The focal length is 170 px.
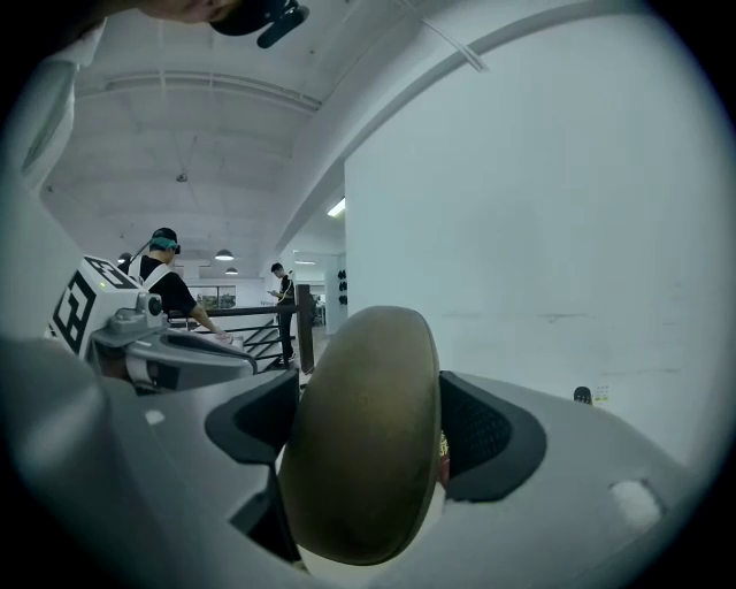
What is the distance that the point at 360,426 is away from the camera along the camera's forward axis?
61mm

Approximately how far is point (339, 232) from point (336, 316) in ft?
7.16

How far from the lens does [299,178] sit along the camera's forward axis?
180.7 centimetres

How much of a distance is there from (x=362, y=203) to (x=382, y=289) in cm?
51.7

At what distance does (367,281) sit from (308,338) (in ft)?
4.76

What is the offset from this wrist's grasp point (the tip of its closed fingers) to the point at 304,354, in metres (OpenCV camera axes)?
(-0.781, 0.744, 1.862)

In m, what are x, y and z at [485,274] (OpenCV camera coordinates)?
(0.349, -0.045, 0.461)

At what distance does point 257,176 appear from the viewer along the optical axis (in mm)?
2698

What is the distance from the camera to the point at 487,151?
0.41 m

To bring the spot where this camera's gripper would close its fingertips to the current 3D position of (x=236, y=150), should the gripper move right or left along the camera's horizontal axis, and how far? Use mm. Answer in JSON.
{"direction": "left", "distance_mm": 2116}

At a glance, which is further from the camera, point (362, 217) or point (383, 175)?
point (362, 217)

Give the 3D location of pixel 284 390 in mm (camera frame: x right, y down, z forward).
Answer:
(-41, 49, 72)

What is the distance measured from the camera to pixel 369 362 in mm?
84

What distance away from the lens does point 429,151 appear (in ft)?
1.89

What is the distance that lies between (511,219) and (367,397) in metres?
0.57

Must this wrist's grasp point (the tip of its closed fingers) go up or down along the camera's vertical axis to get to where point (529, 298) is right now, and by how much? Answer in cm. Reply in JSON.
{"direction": "up", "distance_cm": 2.9}

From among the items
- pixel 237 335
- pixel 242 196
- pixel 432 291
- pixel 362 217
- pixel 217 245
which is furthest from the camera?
pixel 217 245

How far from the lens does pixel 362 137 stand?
2.930 feet

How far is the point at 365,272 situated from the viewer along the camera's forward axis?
93.0cm

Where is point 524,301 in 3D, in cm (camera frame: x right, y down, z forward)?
(41.8, 3.4, 37.3)

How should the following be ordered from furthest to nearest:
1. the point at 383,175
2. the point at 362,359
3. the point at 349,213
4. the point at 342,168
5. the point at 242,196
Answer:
the point at 242,196
the point at 342,168
the point at 349,213
the point at 383,175
the point at 362,359

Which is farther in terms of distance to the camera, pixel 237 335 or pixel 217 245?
pixel 217 245

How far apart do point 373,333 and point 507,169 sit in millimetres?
622

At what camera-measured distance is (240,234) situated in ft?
14.71

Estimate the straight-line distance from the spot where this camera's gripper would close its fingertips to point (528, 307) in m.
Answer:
0.50

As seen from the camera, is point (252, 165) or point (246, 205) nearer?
point (252, 165)

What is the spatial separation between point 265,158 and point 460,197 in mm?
3358
